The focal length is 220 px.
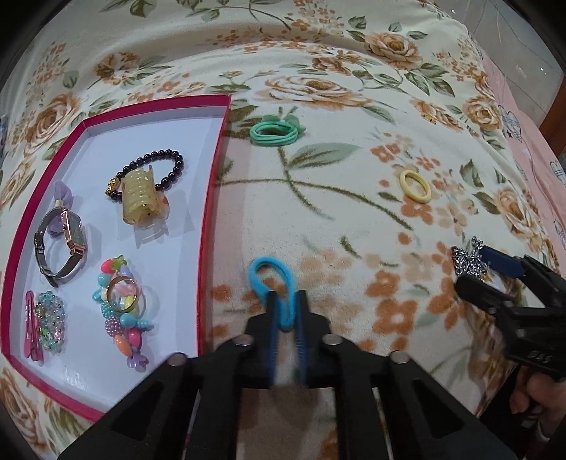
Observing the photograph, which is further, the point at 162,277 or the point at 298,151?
the point at 298,151

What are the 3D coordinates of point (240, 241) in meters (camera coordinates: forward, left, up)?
(0.138, 0.029, 0.000)

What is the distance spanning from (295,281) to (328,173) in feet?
0.334

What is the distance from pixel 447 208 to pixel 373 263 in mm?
122

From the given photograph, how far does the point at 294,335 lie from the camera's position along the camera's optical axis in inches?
4.37

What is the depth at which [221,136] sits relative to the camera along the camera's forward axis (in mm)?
155

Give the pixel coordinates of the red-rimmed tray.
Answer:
(212, 212)

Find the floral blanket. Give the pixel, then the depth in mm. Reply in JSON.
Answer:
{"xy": [354, 219], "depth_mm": 154}

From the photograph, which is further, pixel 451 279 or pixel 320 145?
pixel 320 145

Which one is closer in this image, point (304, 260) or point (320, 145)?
point (304, 260)

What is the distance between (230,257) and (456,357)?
0.168m

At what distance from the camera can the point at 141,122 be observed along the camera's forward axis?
187 millimetres

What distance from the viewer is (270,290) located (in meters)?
0.119

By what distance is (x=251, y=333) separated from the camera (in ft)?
0.282

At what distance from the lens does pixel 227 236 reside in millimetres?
139

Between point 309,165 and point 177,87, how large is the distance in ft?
0.870

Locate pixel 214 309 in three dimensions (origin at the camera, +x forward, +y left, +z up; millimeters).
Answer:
(115, 41, -38)

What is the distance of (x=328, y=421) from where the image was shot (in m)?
0.084

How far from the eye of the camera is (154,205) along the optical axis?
0.119 metres
